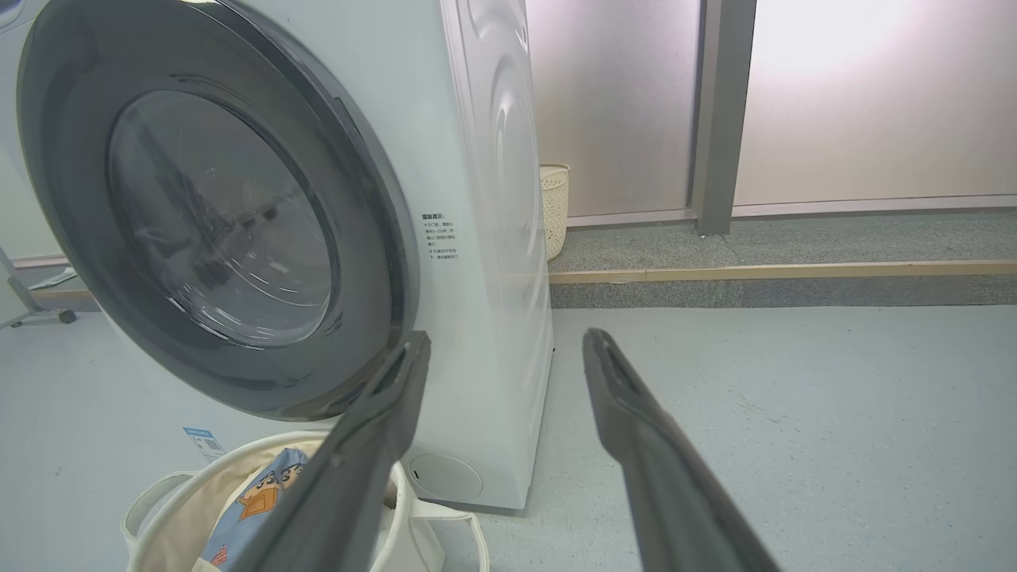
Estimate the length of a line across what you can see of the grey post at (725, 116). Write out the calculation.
Actual span ≈ 13.1 cm
Endpoints: (695, 115), (744, 118)
Apparent span = √((744 − 695)² + (118 − 115)²) = 49 px
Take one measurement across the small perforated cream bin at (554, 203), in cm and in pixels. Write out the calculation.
Actual span ≈ 26.6 cm
Endpoints: (554, 164), (554, 258)
Apparent span = 258 − 164 = 94 px
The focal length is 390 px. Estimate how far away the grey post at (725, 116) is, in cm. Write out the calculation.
Distance from the camera = focal length × actual span / apparent span = 390 × 13.1 / 49 = 104.3 cm
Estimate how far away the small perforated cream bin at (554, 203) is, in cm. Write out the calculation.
Distance from the camera = focal length × actual span / apparent span = 390 × 26.6 / 94 = 110.4 cm
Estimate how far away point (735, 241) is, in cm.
113.2
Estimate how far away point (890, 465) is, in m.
0.598
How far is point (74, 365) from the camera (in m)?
1.251
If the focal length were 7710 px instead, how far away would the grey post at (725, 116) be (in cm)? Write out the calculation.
Distance from the camera = focal length × actual span / apparent span = 7710 × 13.1 / 49 = 2061.2 cm
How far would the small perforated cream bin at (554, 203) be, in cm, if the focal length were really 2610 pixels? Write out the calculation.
Distance from the camera = focal length × actual span / apparent span = 2610 × 26.6 / 94 = 738.6 cm
